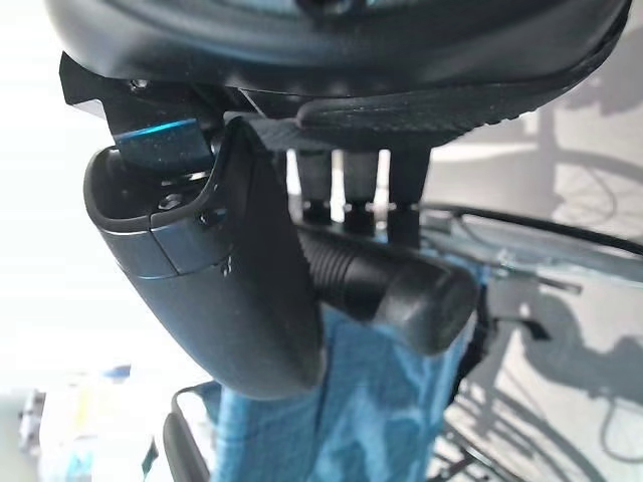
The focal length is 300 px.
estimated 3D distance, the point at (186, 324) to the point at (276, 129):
0.054 m
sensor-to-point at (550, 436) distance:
0.654 m
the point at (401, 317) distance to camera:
0.089 m
